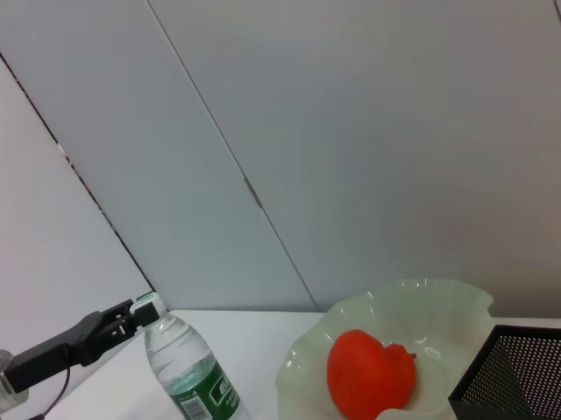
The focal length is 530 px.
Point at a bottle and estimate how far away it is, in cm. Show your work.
Pixel: (189, 372)
Endpoints: (159, 380), (208, 347)
Apparent size = √((208 − 159)² + (380 − 347)²) = 59 px
Physical size ≈ 5.8 cm
Distance from the camera = focal length × physical size / apparent size = 530 × 5.8 / 59 = 52.1 cm
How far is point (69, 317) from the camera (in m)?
0.910
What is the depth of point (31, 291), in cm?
87.5
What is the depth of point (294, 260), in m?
0.719
